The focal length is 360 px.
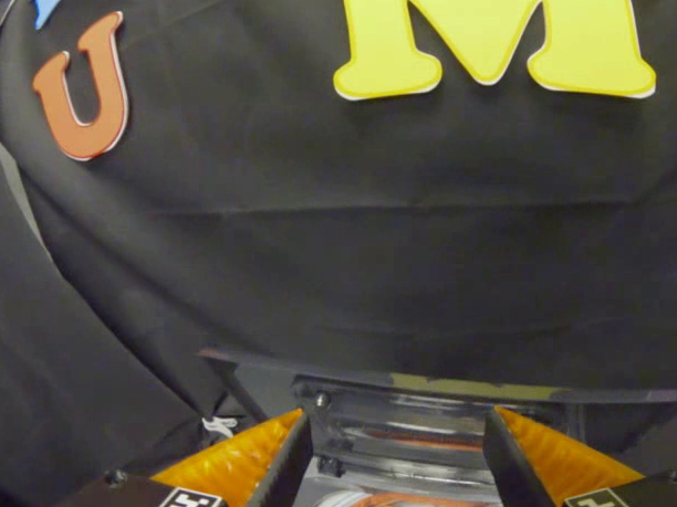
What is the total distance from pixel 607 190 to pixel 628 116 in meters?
0.120

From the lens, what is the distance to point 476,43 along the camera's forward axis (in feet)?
0.941

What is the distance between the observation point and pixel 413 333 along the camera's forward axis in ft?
1.986

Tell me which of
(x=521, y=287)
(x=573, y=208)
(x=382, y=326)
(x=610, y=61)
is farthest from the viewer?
(x=382, y=326)

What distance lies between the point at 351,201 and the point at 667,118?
443 millimetres

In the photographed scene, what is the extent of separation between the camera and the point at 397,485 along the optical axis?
0.275 meters

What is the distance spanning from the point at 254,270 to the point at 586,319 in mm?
587

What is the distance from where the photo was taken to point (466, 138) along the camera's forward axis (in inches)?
14.68

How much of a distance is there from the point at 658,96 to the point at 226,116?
548mm

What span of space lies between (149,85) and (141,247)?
397 mm

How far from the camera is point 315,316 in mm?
649

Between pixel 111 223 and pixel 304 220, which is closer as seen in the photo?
pixel 304 220

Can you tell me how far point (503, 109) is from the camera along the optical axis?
33.4 centimetres

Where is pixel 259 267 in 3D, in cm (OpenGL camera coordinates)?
(-14.0, -2.7, -61.6)

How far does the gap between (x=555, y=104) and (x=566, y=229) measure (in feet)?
0.648

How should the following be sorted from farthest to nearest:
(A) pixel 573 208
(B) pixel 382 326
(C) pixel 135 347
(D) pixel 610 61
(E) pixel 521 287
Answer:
(C) pixel 135 347 > (B) pixel 382 326 > (E) pixel 521 287 > (A) pixel 573 208 > (D) pixel 610 61

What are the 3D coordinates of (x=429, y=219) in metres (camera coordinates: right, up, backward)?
(0.119, 0.053, -0.461)

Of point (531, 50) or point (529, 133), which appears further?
point (529, 133)

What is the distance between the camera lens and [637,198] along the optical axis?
1.117 ft

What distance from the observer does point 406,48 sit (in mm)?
315

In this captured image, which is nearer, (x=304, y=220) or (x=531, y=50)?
(x=531, y=50)

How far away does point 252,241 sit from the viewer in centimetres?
58.1

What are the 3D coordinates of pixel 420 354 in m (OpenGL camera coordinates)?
(0.151, -0.217, -0.633)
